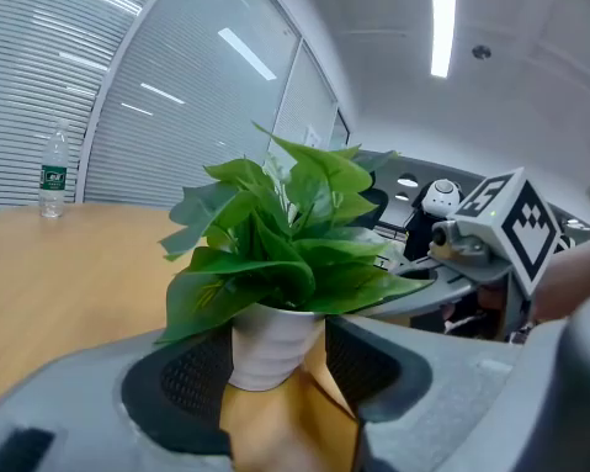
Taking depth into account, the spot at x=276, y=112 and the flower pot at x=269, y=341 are 153.9 centimeters apart.
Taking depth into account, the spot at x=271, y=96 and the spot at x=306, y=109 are 54.3 centimeters apart.
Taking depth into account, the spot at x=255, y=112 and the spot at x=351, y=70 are 228.0 centimeters apart.
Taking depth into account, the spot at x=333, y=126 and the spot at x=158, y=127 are 216.2 centimeters apart.
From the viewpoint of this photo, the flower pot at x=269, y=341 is 10.1 centimeters away.
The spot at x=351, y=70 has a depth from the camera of 218.0 centimeters.
